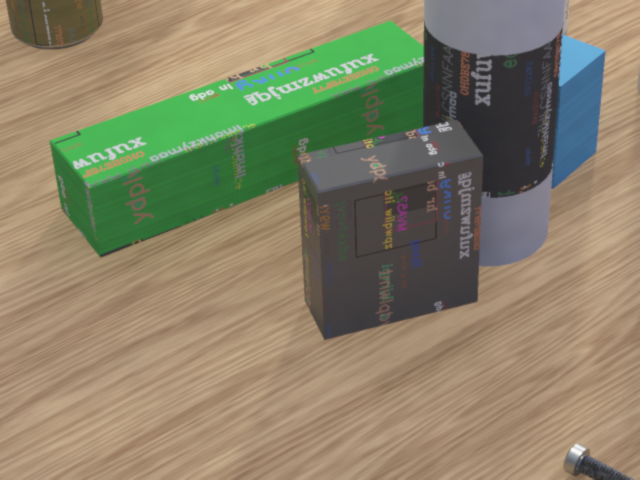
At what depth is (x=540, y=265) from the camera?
73.1cm

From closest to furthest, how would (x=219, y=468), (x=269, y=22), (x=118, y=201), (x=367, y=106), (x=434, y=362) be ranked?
(x=219, y=468) < (x=434, y=362) < (x=118, y=201) < (x=367, y=106) < (x=269, y=22)

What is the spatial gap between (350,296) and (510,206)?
0.087 metres

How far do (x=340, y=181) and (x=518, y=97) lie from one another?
8.9 centimetres

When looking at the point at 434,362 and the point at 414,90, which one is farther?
the point at 414,90

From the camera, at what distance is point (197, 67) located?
87.3 centimetres

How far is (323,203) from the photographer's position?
25.52 inches

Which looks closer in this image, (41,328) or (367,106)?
(41,328)

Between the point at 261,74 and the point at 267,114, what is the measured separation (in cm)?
3.6

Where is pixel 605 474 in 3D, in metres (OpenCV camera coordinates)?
(0.112, 0.092, 0.617)

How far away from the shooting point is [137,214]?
0.743 metres

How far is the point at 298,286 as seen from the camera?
28.54 inches

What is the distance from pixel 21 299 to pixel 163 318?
0.068 metres

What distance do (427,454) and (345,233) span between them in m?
0.098

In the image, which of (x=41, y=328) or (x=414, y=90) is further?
(x=414, y=90)

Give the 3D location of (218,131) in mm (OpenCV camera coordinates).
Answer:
(-48, -52, 750)

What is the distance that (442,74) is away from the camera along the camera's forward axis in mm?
678

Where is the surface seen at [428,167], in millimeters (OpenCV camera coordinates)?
(45, -30, 655)

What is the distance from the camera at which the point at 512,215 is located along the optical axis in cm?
71.4

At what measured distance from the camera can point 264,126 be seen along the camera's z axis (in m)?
0.756

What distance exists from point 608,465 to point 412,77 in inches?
9.84

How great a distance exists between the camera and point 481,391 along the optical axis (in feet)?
2.190

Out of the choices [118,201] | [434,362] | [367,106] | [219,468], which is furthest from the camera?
[367,106]
